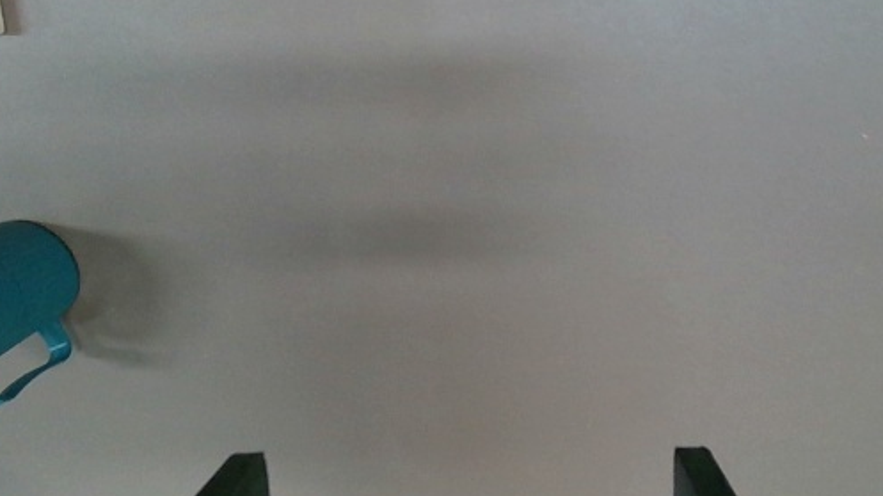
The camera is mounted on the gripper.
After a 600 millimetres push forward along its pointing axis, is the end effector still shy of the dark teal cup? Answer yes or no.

no

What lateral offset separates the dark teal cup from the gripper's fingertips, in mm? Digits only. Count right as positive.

-310

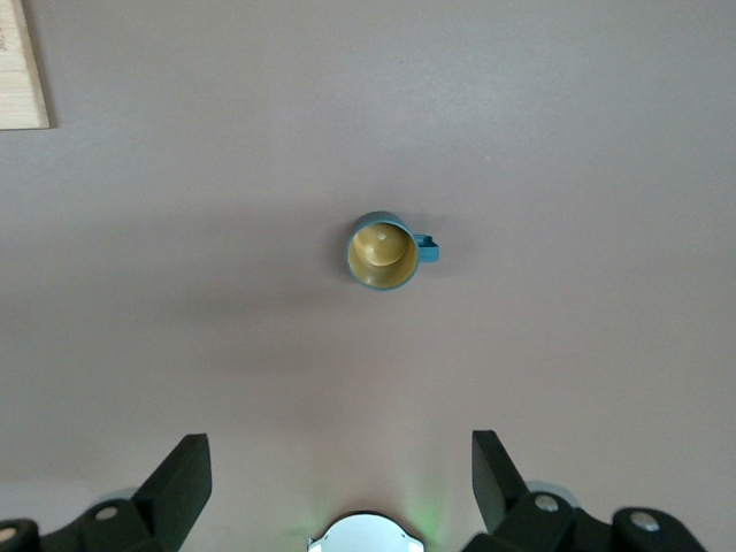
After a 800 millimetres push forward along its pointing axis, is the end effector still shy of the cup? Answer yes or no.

no

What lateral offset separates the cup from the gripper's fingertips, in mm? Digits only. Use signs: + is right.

33

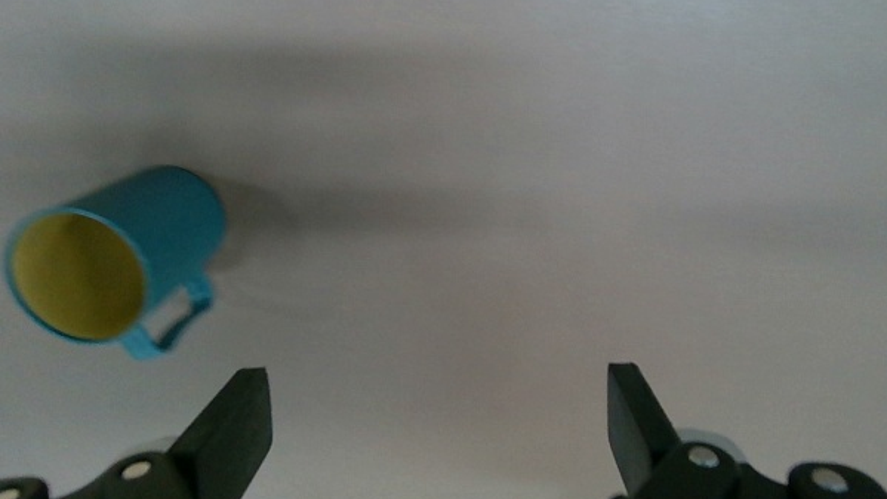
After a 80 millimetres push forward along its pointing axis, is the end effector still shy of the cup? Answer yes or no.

yes

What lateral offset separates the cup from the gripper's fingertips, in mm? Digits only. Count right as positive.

-226

